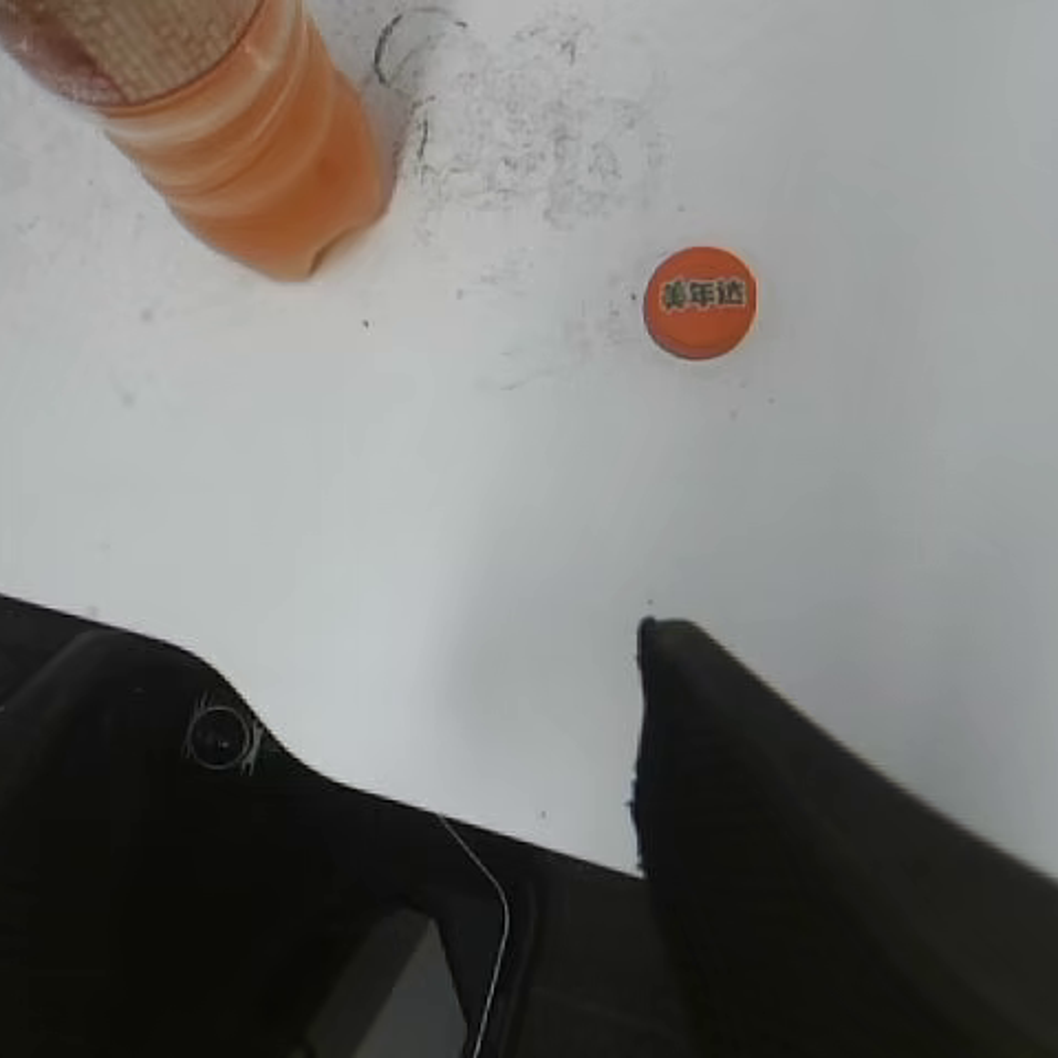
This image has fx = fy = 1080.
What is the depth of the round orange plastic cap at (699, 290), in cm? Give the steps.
Actual size ~ 3.0 cm
Opposite edges: (699, 247), (699, 360)
Size in pixels = 360 - 247 = 113 px
Depth = focal length * actual size / size in pixels = 1080 * 3.0 / 113 = 28.7 cm
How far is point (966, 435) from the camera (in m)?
0.284
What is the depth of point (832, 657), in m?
0.283
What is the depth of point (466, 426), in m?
0.309
